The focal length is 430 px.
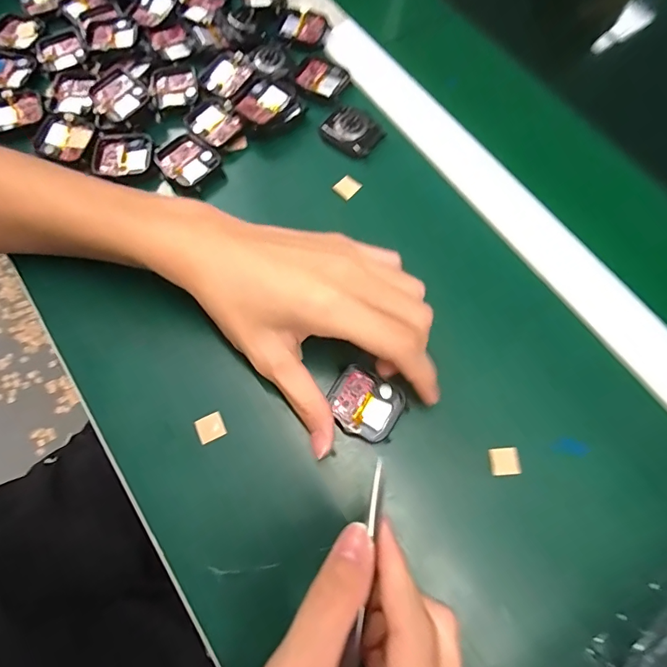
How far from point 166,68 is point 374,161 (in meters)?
0.186

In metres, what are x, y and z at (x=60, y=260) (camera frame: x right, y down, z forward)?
(-0.187, -0.050, 0.295)

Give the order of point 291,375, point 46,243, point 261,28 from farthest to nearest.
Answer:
1. point 261,28
2. point 46,243
3. point 291,375

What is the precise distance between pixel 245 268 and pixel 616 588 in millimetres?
274

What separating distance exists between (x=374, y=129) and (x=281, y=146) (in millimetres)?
74

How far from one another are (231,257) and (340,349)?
0.090m

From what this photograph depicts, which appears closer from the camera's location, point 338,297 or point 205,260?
point 338,297

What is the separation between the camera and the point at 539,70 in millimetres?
1111

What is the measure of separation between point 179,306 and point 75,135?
0.549 feet

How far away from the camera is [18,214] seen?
0.260 meters

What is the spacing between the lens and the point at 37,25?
366mm

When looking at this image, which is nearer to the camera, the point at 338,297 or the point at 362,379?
the point at 338,297

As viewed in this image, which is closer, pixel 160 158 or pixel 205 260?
pixel 205 260

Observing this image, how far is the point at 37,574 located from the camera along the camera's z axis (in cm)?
33.0

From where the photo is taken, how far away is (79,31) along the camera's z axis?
0.361 metres

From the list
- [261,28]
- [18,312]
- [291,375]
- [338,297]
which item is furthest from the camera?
[18,312]

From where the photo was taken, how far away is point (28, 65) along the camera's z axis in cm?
35.4

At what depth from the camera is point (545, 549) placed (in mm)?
244

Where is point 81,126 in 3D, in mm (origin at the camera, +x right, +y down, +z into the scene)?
(-192, -158, 329)

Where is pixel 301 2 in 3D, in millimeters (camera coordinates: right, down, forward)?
(-29, -297, 387)

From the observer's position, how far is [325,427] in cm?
24.6

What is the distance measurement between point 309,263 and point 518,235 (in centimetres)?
18.6

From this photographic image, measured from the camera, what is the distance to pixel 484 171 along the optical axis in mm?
342
